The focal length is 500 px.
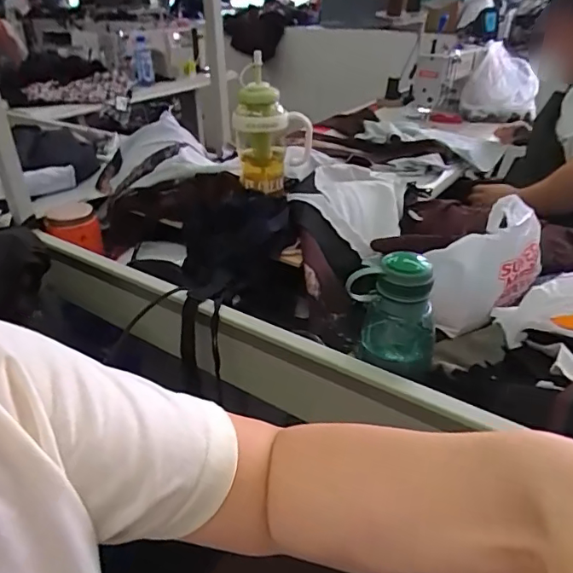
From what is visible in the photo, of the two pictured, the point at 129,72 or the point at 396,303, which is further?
the point at 129,72

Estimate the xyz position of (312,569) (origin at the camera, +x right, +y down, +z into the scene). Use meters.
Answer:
(0.032, 0.344, 0.604)

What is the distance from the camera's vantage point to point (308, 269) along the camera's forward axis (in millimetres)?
821

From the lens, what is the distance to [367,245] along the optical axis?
886 mm

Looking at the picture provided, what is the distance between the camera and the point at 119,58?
79.86 inches

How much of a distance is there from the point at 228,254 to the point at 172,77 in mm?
1584

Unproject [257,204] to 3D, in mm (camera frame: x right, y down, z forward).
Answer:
(-49, -142, 858)

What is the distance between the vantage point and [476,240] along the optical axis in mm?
725

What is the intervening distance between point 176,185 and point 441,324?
567mm

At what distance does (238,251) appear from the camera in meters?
0.868

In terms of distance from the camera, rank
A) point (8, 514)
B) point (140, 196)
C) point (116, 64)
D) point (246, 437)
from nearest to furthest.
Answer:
point (8, 514) < point (246, 437) < point (140, 196) < point (116, 64)

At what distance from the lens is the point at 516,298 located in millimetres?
789

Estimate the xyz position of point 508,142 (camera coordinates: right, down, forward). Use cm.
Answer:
(64.6, -41.8, 144.4)

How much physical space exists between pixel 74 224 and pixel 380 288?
2.160ft

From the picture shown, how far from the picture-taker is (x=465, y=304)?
2.560 ft

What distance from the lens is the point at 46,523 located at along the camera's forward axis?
0.742 ft

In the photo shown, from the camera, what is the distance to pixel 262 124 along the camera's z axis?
92.1cm

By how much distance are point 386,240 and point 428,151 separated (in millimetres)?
432

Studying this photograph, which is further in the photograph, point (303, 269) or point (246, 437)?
point (303, 269)

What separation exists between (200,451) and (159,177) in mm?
829

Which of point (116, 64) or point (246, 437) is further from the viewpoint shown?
point (116, 64)

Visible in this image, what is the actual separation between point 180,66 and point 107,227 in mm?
1318

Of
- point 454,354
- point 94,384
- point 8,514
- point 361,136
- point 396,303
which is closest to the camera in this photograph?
point 8,514
